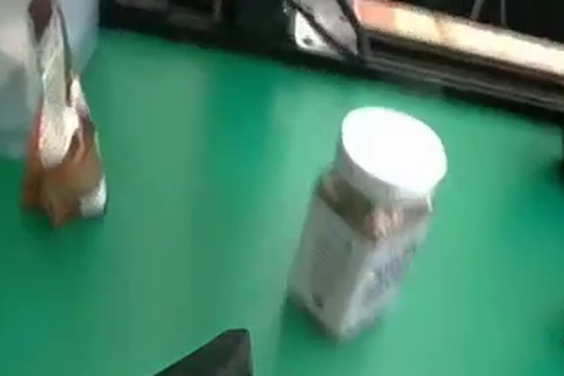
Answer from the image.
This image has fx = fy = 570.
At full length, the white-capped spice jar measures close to 4 in.
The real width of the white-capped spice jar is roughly 2 in.
